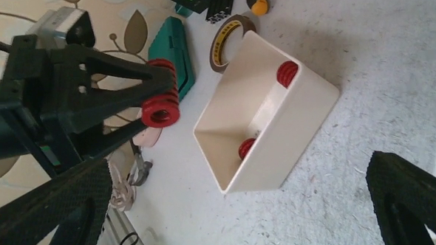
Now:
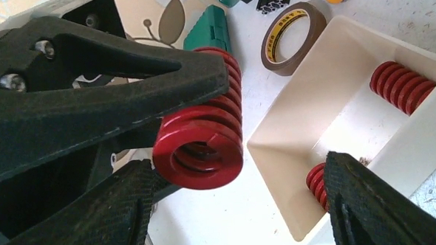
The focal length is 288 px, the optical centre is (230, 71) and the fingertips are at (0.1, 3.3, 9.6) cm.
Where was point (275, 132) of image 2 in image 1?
[214, 120]
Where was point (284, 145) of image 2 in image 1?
[223, 129]
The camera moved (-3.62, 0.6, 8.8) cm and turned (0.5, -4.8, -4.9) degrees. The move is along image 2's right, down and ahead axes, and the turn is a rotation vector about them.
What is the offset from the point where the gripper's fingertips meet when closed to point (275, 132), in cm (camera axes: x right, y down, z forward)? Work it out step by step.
In image 1: (214, 120)
Lens distortion: small
Corrected for the turn = (214, 120) rotated by (-0.5, 4.8, 4.9) degrees = (234, 122)
Shift in x = 234 − 275 = -41 px
Pixels from centre = 234 − 230 = 4 px
Depth = (focal length × move right − pixels from centre × move ahead) / shift = (288 × (-3.62) − 4 × 8.8) / (-41) = (-1042.56 − 35.2) / (-41) = -1077.76 / (-41) = 26.3 cm
Right of the camera = (x − centre x) × depth / focal length = (275 − 230) × 26.3 / 288 = 4.1 cm
Down from the camera = (y − centre y) × depth / focal length = (132 − 71) × 26.3 / 288 = 5.6 cm
Offset = (right, down, depth) − fingertips = (4.1, 5.6, 26.3) − (0.1, 3.3, 9.6) = (4.0, 2.3, 16.7) cm
Between the fingers? no
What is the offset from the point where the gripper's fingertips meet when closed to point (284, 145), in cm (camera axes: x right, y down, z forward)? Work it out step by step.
In image 1: (223, 129)
Lens distortion: small
Corrected for the turn = (223, 129) rotated by (-0.5, 4.8, 4.9) degrees = (242, 132)
Shift in x = 242 − 284 = -42 px
Pixels from centre = 242 − 230 = 12 px
Depth = (focal length × move right − pixels from centre × move ahead) / shift = (288 × (-3.62) − 12 × 8.8) / (-42) = (-1042.56 − 105.6) / (-42) = -1148.16 / (-42) = 27.3 cm
Right of the camera = (x − centre x) × depth / focal length = (284 − 230) × 27.3 / 288 = 5.1 cm
Down from the camera = (y − centre y) × depth / focal length = (145 − 71) × 27.3 / 288 = 7.0 cm
Offset = (right, down, depth) − fingertips = (5.1, 7.0, 27.3) − (0.1, 3.3, 9.6) = (5.0, 3.7, 17.7) cm
Between the fingers? no
